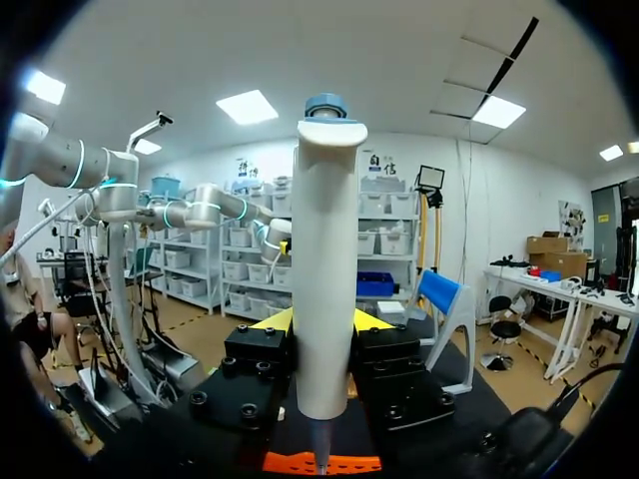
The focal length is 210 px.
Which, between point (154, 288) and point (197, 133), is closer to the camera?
point (197, 133)

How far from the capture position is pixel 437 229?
82.64 inches

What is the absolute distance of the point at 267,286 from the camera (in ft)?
7.676

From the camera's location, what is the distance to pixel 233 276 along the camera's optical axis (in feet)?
7.938

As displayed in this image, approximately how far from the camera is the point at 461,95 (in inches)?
59.69

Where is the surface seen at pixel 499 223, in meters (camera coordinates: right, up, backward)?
(2.576, 0.148, -2.290)

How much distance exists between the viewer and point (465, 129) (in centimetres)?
214.5

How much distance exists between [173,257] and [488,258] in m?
4.721

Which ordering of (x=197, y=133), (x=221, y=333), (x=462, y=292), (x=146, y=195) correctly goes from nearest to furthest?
(x=462, y=292) → (x=221, y=333) → (x=197, y=133) → (x=146, y=195)

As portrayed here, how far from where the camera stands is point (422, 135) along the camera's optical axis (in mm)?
2564

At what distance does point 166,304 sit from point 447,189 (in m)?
4.428

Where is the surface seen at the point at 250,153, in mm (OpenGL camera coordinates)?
(-1180, 1279, -3060)

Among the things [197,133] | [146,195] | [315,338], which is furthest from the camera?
[146,195]

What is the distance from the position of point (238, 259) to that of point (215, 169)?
1637mm

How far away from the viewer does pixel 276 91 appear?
1.873 meters

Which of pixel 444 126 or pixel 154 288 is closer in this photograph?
pixel 444 126

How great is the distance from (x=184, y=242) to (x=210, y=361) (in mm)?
1883

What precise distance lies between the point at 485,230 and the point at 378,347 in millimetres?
3211

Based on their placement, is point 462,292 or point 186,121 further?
point 186,121

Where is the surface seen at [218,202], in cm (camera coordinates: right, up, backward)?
(-42.3, 12.5, -76.4)

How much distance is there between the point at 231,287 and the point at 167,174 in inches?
117.65

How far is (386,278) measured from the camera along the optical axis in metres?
2.366

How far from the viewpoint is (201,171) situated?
3.245 metres
